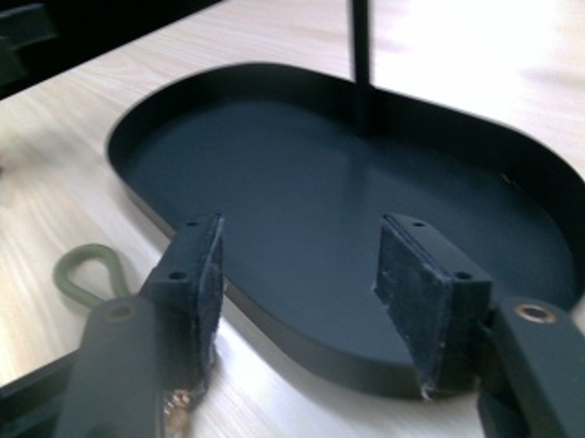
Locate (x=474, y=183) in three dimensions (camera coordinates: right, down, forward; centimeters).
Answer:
(9.8, -1.9, 22.1)

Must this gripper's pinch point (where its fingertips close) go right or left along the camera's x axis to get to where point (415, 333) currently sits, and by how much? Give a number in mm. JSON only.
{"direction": "right", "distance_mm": 24}

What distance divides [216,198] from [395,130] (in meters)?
0.12

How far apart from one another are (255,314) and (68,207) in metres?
0.18

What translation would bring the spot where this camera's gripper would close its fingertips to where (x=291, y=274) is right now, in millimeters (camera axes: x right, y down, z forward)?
(-2, 21, 82)

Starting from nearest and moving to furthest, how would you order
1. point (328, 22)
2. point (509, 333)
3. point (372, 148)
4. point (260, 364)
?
point (509, 333), point (260, 364), point (372, 148), point (328, 22)

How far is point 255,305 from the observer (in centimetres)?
15.9

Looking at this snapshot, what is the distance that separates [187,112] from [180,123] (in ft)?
0.04

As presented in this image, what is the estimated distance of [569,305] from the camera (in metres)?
0.16

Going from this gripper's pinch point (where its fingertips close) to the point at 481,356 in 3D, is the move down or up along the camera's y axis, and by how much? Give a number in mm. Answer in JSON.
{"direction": "down", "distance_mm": 18}

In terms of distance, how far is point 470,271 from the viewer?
73mm

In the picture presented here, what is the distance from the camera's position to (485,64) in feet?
1.06

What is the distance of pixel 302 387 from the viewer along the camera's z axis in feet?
0.51

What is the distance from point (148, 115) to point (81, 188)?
0.08 meters

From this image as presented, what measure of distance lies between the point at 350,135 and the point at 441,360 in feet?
0.70

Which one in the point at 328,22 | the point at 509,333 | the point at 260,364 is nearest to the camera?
the point at 509,333

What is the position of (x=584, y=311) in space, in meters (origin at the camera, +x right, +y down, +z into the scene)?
(0.116, 0.037, 0.166)

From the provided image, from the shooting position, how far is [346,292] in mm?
183

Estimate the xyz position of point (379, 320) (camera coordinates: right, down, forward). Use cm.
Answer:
(3.7, 4.3, 17.2)

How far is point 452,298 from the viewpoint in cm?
7.1

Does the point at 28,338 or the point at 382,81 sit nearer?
the point at 28,338

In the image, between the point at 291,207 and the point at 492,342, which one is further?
the point at 291,207

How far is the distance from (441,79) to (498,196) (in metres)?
0.14

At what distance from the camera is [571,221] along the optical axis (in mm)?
179

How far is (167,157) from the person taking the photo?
288 mm

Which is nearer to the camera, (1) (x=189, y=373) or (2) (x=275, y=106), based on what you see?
(1) (x=189, y=373)

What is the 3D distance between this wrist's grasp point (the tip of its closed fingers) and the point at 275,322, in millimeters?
52
